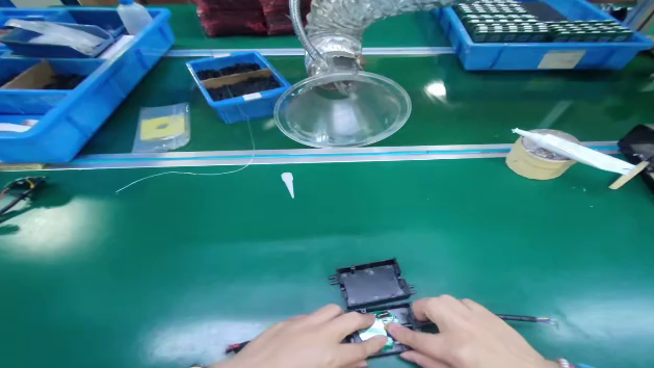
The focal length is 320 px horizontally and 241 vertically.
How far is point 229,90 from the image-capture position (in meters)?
0.58

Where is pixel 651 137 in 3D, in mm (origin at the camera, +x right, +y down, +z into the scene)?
(493, -93, 454)

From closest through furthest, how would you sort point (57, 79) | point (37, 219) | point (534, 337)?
1. point (534, 337)
2. point (37, 219)
3. point (57, 79)

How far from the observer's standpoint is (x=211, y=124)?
0.59 meters

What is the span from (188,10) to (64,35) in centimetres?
42.4

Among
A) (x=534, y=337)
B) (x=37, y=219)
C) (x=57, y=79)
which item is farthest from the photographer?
(x=57, y=79)

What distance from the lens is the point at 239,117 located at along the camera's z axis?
1.805 ft

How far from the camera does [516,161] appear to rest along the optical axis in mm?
437

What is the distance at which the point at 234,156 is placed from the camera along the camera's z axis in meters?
0.49

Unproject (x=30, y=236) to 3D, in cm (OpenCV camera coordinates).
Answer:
(-36.7, 8.7, 43.6)

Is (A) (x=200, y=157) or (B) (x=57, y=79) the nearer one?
(A) (x=200, y=157)

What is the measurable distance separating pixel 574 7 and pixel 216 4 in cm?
87.1

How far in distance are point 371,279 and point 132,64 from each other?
0.64 m

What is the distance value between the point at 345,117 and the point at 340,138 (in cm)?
4.1

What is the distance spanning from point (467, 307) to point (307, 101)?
39.8 cm

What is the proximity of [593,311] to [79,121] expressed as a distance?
2.389ft

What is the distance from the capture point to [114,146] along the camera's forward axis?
546mm

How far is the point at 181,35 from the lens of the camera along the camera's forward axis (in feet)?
2.99

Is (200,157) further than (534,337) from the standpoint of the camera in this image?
Yes

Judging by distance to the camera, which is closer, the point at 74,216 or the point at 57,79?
the point at 74,216

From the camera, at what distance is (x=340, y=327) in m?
0.26

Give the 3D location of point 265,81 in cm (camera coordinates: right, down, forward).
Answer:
(-10.5, -23.8, 60.1)

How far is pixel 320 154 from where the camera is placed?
0.50 m
